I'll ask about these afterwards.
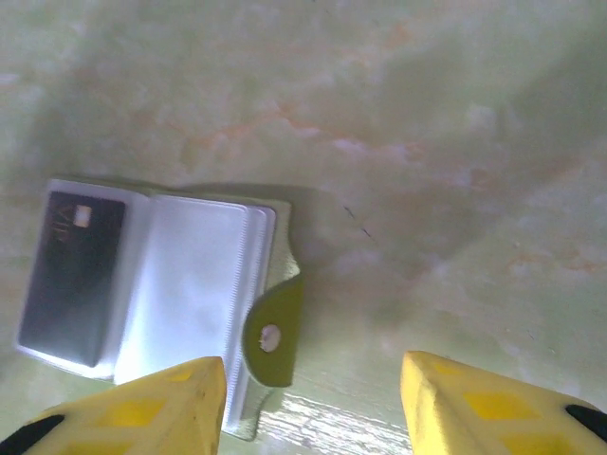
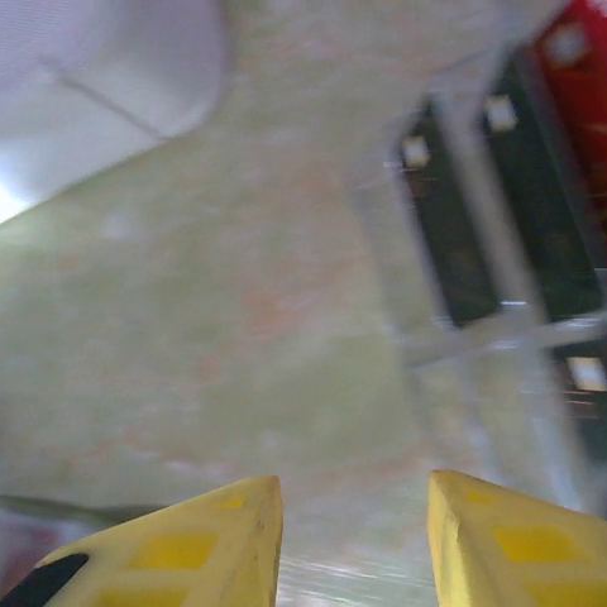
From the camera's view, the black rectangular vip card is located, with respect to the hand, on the right.
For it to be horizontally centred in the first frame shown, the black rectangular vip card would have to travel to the right.
